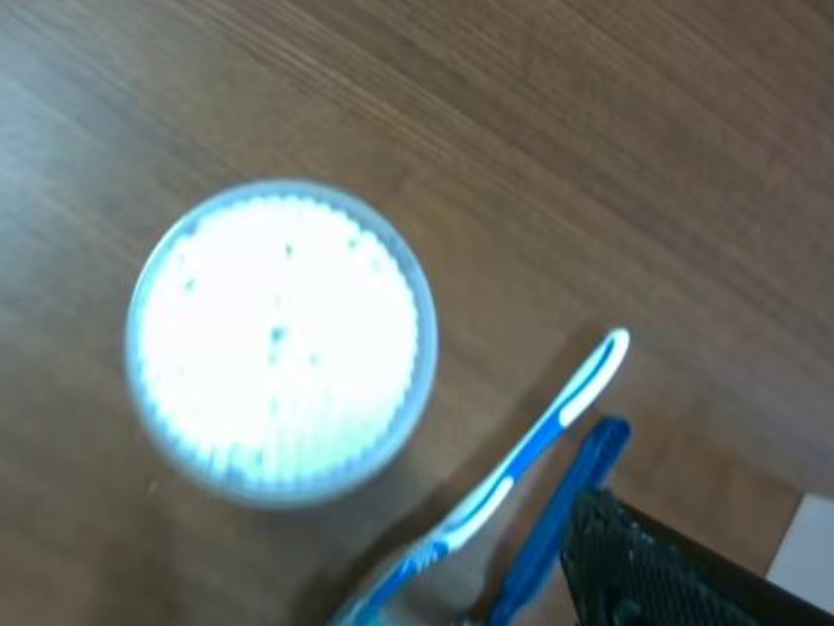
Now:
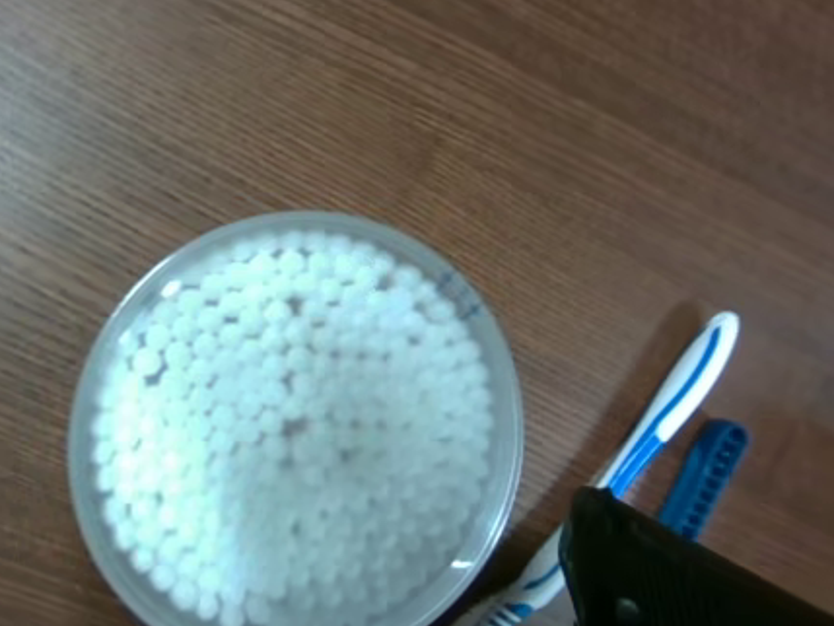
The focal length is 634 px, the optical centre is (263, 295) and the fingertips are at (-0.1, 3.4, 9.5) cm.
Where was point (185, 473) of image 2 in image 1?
[202, 358]
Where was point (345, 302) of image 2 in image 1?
[323, 252]
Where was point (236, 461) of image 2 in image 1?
[237, 353]
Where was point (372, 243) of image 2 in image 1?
[345, 211]
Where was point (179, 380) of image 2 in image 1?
[205, 290]
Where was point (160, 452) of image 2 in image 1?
[186, 339]
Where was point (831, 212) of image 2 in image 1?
[710, 265]
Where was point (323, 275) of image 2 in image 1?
[310, 229]
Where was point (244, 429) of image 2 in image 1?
[246, 330]
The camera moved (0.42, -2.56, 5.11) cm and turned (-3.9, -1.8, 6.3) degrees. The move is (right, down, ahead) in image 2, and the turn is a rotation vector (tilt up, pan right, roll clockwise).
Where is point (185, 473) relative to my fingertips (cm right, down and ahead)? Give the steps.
Same point in image 1: (202, 358)
Lens distortion: small
Corrected for the turn = (202, 358) rotated by (3.9, 1.8, -6.3) degrees = (227, 320)
Shift in y = 320 − 473 = -153 px
Pixels from centre = 320 − 295 = 25 px
Depth = (focal length × move down − pixels from centre × move ahead) ÷ shift = (634 × (-2.56) − 25 × 5.11) ÷ (-153) = (-1623.04 − 127.75) ÷ (-153) = -1750.79 ÷ (-153) = 11.4 cm
Right of the camera = (x − centre x) × depth ÷ focal length = (185 − 263) × 11.4 ÷ 634 = -1.4 cm
Down from the camera = (y − centre y) × depth ÷ focal length = (473 − 295) × 11.4 ÷ 634 = 3.2 cm
Offset = (right, down, depth) − fingertips = (-1.4, 3.2, 11.4) − (-0.1, 3.4, 9.5) = (-1.3, -0.2, 1.9) cm
Between the fingers? no
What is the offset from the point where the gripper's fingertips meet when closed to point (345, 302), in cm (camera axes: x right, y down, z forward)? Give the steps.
Same point in image 1: (323, 252)
Lens distortion: small
Corrected for the turn = (323, 252) rotated by (3.9, 1.8, -6.3) degrees = (336, 201)
Shift in y = 201 − 302 = -101 px
Pixels from centre = 201 − 295 = -94 px
Depth = (focal length × move down − pixels from centre × move ahead) ÷ shift = (634 × (-2.56) − (-94) × 5.11) ÷ (-101) = (-1623.04 − (-480.34)) ÷ (-101) = -1142.7 ÷ (-101) = 11.3 cm
Right of the camera = (x − centre x) × depth ÷ focal length = (345 − 263) × 11.3 ÷ 634 = 1.5 cm
Down from the camera = (y − centre y) × depth ÷ focal length = (302 − 295) × 11.3 ÷ 634 = 0.1 cm
Offset = (right, down, depth) − fingertips = (1.5, 0.1, 11.3) − (-0.1, 3.4, 9.5) = (1.6, -3.3, 1.8) cm
Between the fingers? no
